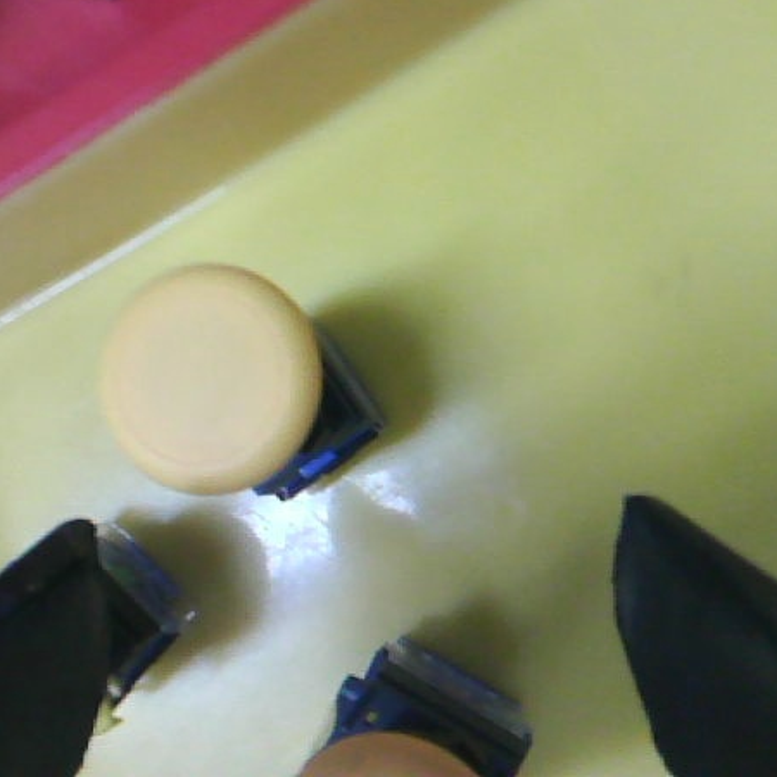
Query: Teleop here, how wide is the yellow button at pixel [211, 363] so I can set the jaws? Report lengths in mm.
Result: Around 38 millimetres across.
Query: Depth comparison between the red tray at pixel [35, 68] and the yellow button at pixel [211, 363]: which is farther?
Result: The red tray sits farther back.
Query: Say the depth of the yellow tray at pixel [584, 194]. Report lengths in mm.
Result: I'd say 211 millimetres.
